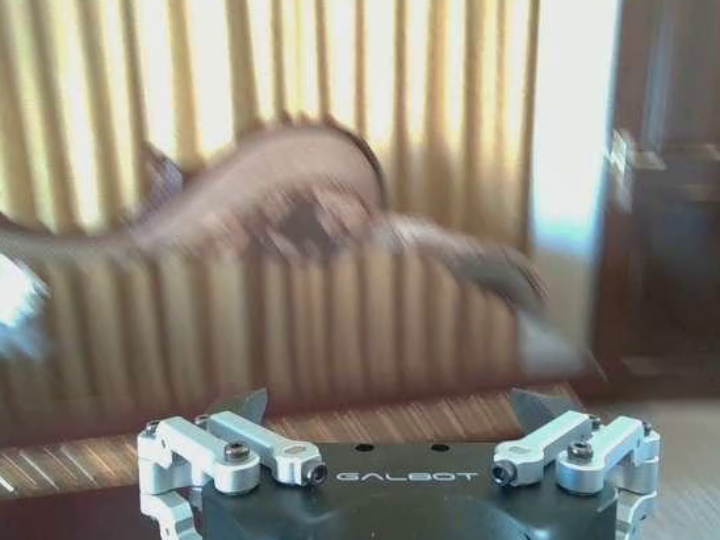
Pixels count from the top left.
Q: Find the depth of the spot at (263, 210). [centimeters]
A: approx. 161.7 cm
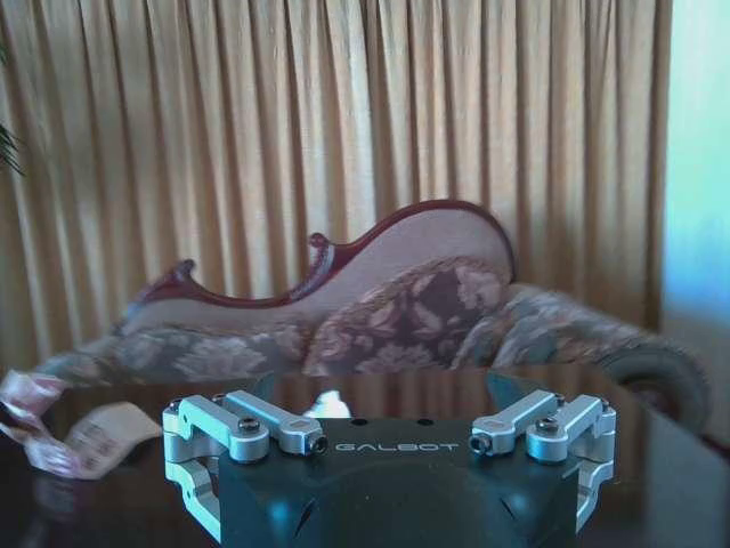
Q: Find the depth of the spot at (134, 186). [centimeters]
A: approx. 234.3 cm
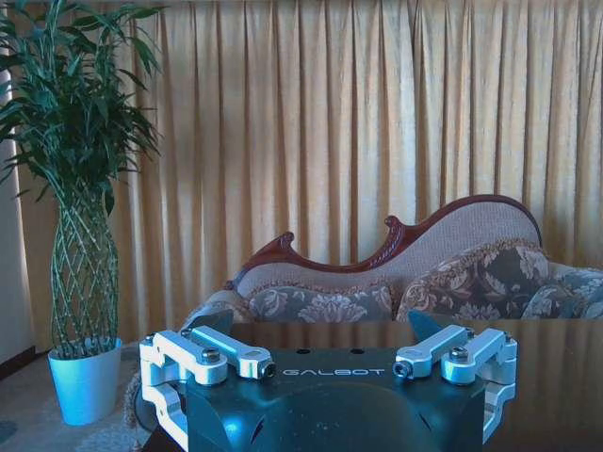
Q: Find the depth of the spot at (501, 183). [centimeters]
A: approx. 252.5 cm
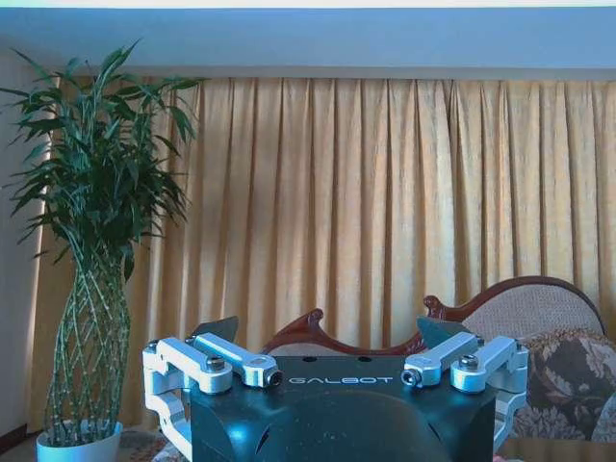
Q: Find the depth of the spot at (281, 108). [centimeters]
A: approx. 248.8 cm
